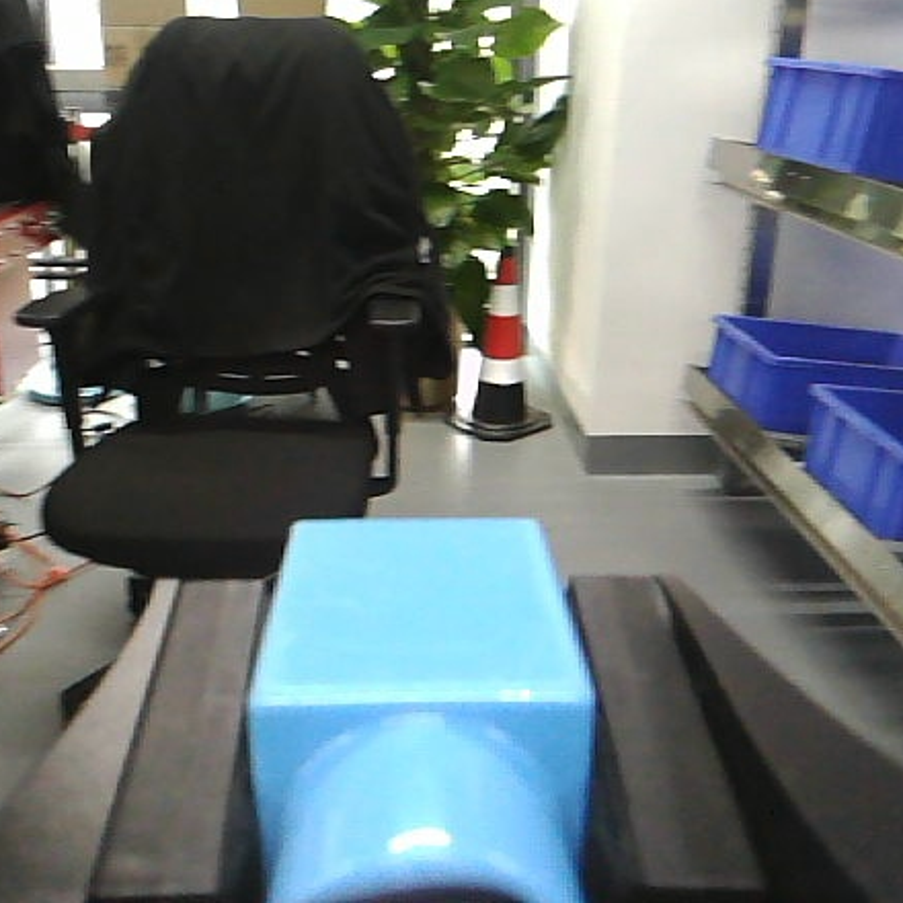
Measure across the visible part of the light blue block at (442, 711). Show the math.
True size ≈ 2.9 cm
Edges: (249, 711), (596, 711)
Apparent size = 596 − 249 = 347 px
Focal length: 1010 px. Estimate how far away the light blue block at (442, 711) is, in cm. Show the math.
Distance = focal length × true size ÷ apparent size = 1010 × 2.9 ÷ 347 = 8.4 cm
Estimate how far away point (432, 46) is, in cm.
270.2
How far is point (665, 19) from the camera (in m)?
2.22
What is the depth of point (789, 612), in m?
2.02
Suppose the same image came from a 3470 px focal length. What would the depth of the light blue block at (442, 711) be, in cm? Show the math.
Distance = focal length × true size ÷ apparent size = 3470 × 2.9 ÷ 347 = 29.0 cm
